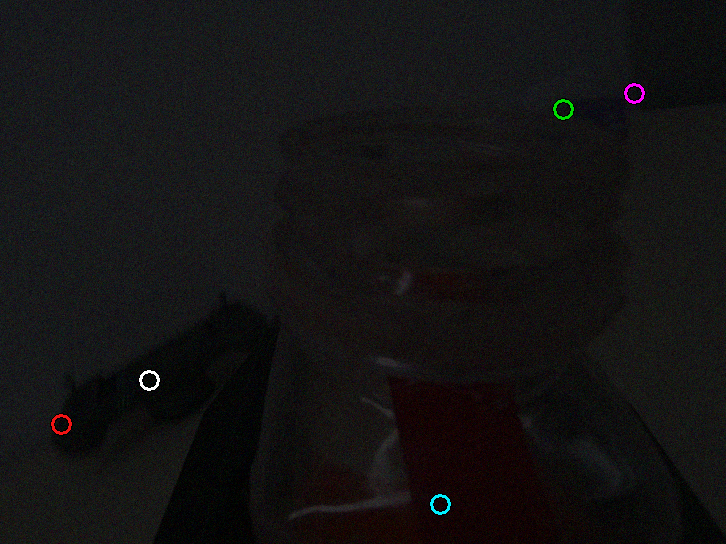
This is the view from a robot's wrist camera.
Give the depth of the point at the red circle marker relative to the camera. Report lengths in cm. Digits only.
42.0
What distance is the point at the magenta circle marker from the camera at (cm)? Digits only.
86.5
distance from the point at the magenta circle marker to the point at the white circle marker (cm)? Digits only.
96.6
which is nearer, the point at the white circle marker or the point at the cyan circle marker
point at the cyan circle marker
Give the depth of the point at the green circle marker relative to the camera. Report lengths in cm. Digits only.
70.5
